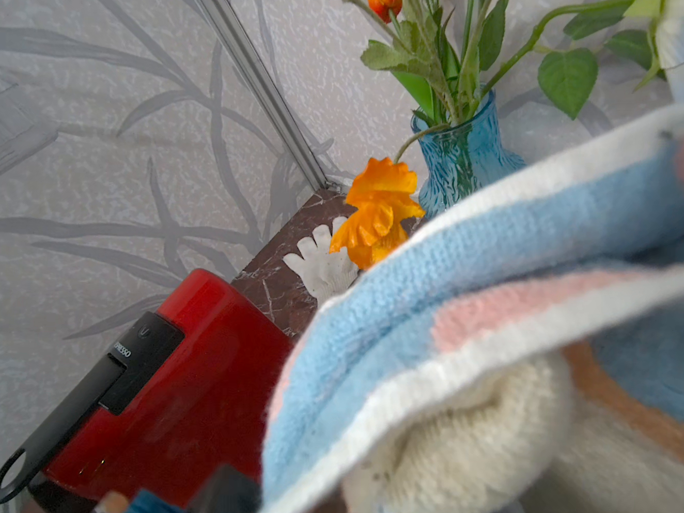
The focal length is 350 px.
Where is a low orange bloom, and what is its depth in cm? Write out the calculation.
Location: (373, 233)
Endpoints: (353, 262), (406, 166)
Span in pixels = sqrt((406 - 353)^2 + (262 - 166)^2) = 110 px
Actual span ≈ 5.7 cm
Distance from the camera = focal length * actual span / span in pixels = 350 * 5.7 / 110 = 18.1 cm
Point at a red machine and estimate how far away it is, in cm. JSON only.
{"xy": [162, 414], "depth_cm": 28.7}
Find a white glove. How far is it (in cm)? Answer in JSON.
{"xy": [328, 272], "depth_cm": 57.1}
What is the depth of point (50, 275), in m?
0.527
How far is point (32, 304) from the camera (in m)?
0.521
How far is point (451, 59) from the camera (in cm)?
31.9
